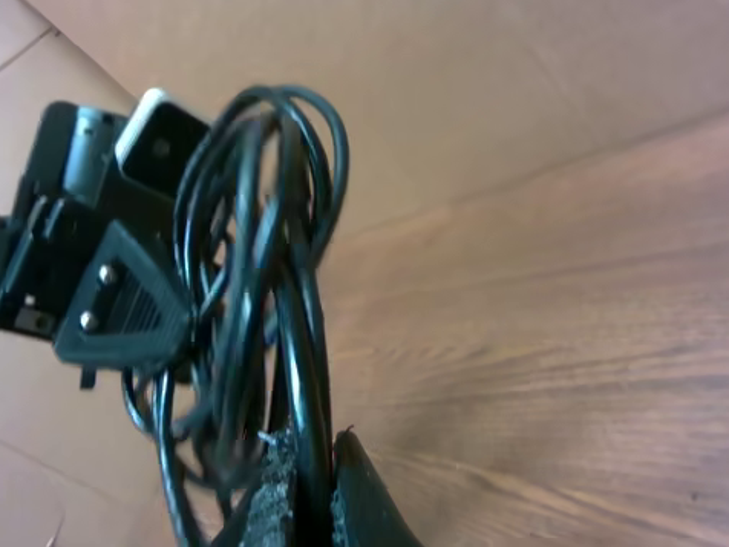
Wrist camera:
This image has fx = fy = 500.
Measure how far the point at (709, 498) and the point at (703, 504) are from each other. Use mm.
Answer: 5 mm.
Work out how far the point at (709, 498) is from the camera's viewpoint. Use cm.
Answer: 30.9 cm.
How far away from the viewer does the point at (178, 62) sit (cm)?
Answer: 76.9 cm.
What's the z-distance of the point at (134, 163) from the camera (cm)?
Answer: 22.4 cm.
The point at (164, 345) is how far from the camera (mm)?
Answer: 177 mm.
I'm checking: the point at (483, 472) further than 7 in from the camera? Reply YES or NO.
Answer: YES.
